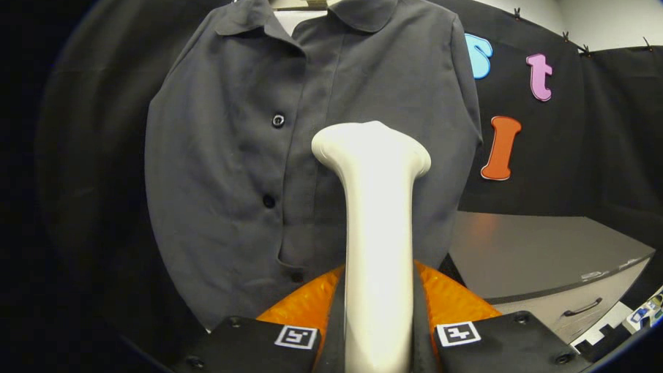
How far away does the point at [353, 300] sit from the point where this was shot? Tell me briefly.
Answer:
It's 10.4 centimetres away.
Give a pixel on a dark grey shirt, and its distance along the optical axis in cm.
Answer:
[270, 137], 25.8 centimetres
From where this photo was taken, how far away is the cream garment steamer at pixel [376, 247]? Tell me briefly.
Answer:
It's roughly 11.9 centimetres from the lens.
